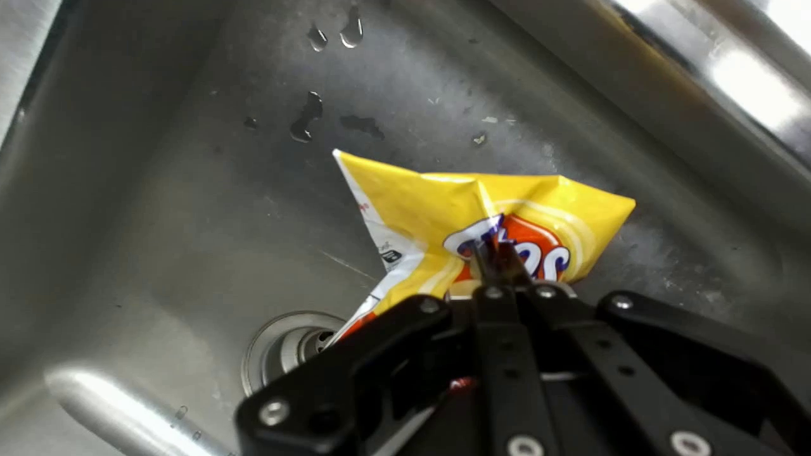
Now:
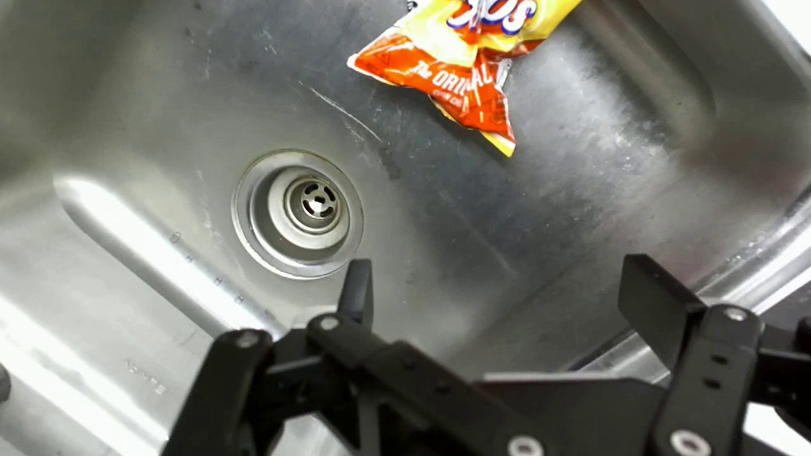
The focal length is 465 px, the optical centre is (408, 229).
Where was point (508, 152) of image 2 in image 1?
hidden
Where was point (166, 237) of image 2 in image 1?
[172, 414]
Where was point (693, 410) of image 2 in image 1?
on the gripper
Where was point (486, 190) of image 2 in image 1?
hidden
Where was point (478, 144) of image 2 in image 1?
hidden
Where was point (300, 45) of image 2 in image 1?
[302, 209]
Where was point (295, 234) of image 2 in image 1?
hidden
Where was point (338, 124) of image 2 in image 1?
[351, 283]
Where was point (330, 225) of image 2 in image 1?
hidden
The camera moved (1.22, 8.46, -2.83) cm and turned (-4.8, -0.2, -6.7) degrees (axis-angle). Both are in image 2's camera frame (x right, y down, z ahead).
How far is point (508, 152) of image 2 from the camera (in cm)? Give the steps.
Match in image 1: hidden, so can't triangulate
Estimated depth ≈ 31.8 cm
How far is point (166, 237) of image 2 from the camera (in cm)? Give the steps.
Match in image 1: (172, 414)
Lens distortion: small
With the camera's turn undone = (172, 414) rotated by (4.8, 0.2, 6.7) degrees = (163, 343)
Shift in y = 343 - 237 = 106 px
Pixels from centre = 343 - 229 = 114 px
Depth = (focal length * move down - pixels from centre * move ahead) / shift = (465 * 8.46 - 114 * (-2.83)) / 106 = (3933.9 - (-322.62)) / 106 = 4256.52 / 106 = 40.2 cm
